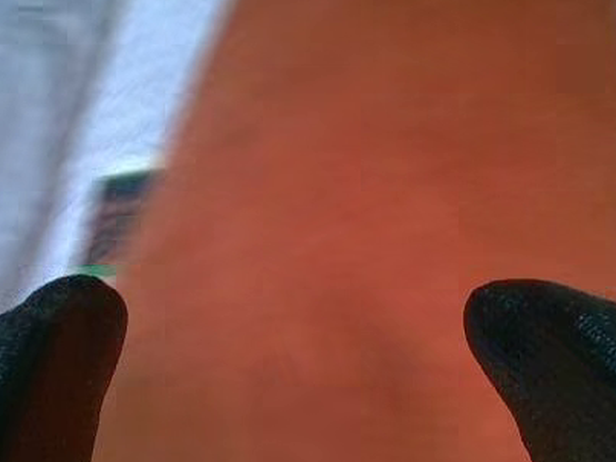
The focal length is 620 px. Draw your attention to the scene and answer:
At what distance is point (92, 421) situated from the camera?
0.087m

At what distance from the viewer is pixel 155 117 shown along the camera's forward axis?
0.507 meters

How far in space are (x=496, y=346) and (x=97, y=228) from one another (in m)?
0.383

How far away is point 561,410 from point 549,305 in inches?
0.56

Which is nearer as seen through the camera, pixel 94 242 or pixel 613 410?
pixel 613 410

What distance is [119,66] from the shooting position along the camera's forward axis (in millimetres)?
587

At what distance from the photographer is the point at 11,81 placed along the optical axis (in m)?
0.601

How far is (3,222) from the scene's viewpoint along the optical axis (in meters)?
0.479

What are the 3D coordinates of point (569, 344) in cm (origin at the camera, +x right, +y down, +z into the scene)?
(3.3, 1.4, 8.0)

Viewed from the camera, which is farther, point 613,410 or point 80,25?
point 80,25

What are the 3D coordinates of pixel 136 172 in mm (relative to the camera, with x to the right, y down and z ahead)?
(-130, -44, 465)

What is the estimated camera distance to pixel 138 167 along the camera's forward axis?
46.7cm

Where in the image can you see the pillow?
(387,204)

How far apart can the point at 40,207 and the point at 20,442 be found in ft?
1.500

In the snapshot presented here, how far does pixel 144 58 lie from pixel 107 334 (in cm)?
52.9

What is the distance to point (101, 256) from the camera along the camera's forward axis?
1.354 ft

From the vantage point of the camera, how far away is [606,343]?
0.249 feet
